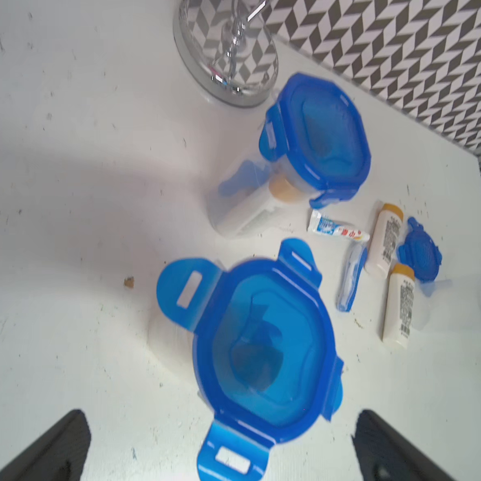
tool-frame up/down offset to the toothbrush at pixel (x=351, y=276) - 101 mm down.
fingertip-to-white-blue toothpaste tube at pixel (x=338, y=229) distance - 351 mm.
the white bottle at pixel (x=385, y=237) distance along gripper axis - 318 mm.
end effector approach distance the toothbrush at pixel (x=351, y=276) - 274 mm.
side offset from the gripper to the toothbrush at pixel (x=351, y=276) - 198 mm to the right.
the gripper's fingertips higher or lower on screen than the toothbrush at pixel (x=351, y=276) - Lower.
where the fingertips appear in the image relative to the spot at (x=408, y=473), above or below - Above.
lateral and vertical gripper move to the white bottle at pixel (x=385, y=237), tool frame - 260 mm to the right, 64 mm down.
